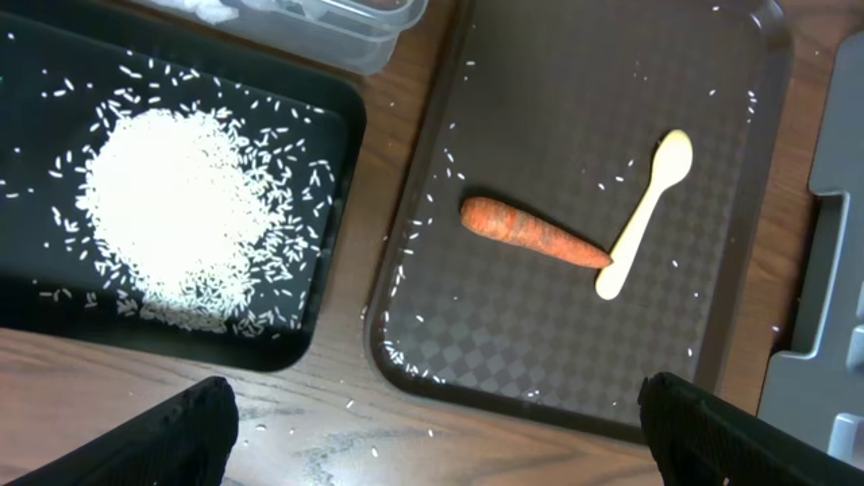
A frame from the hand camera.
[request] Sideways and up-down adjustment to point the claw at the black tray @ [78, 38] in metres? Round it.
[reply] left by 0.23 and up by 0.07
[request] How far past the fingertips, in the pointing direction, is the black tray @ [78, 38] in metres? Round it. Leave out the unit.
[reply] 0.23
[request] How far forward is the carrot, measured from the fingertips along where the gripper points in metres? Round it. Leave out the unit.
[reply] 0.22
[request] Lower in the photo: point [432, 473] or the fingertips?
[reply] point [432, 473]
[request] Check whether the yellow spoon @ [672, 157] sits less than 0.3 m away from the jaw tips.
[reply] nope
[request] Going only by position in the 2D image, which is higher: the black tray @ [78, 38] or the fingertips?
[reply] the black tray @ [78, 38]
